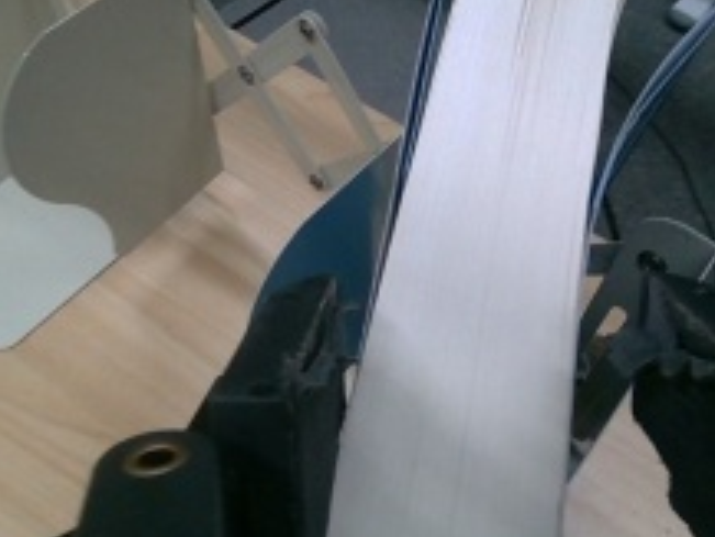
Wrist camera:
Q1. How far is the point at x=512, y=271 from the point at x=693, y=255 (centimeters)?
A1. ~12.6 centimeters

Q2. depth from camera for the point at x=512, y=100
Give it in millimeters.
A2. Looks like 137 millimeters.

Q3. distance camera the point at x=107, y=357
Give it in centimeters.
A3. Roughly 36.7 centimeters from the viewpoint.

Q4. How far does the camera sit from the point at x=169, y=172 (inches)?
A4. Looks like 14.4 inches.

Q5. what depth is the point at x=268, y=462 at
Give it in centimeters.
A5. It's roughly 7.2 centimeters from the lens.

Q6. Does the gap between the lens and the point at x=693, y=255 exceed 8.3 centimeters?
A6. yes

